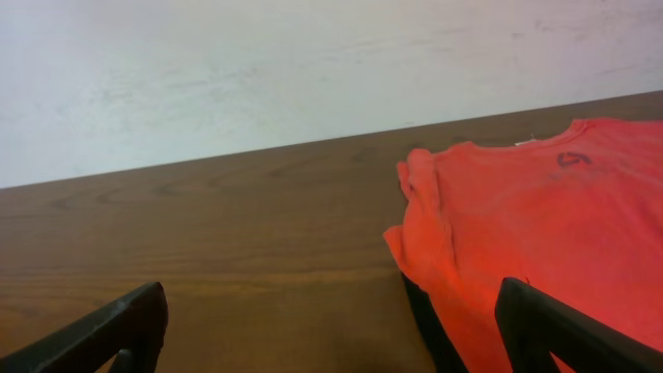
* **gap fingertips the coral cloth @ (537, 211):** 319 millimeters
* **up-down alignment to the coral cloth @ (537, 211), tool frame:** down by 92 millimeters
